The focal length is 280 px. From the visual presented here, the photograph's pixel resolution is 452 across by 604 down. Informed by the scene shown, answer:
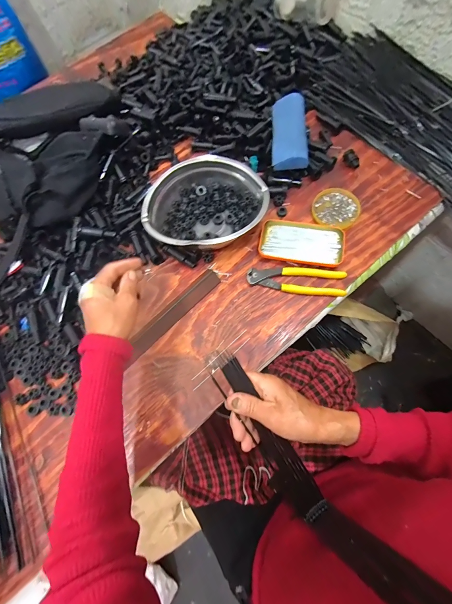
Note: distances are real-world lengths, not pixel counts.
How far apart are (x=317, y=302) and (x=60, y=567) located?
1.457 ft

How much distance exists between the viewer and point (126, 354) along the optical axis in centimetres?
34.0

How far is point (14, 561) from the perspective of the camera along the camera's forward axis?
0.39 m

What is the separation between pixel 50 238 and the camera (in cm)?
52.7

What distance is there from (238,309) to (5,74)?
151.0 cm

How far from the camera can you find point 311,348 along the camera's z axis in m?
1.10

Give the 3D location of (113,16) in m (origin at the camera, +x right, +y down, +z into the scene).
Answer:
(-0.579, -1.463, 1.448)

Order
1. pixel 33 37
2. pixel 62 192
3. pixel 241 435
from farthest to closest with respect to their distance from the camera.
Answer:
pixel 33 37 > pixel 62 192 > pixel 241 435

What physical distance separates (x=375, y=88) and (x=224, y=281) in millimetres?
523

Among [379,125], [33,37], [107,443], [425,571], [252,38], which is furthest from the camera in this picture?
[33,37]

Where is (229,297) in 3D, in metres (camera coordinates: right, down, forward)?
(0.007, -0.008, 0.490)

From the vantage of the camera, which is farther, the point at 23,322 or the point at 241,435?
the point at 23,322

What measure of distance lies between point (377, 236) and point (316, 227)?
112 millimetres

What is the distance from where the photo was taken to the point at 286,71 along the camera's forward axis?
643 mm

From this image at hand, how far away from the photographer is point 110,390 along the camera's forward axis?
0.32 metres

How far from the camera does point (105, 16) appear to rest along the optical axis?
1.44 metres

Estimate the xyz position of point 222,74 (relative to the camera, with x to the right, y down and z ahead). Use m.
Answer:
(-0.008, -0.483, 0.600)

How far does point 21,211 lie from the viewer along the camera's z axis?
52.4 cm

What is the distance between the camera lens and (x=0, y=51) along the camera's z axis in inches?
44.62

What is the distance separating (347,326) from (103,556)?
1042 millimetres

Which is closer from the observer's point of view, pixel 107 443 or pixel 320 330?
pixel 107 443

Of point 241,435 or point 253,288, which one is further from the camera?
point 253,288

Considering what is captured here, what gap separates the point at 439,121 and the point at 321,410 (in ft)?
2.00
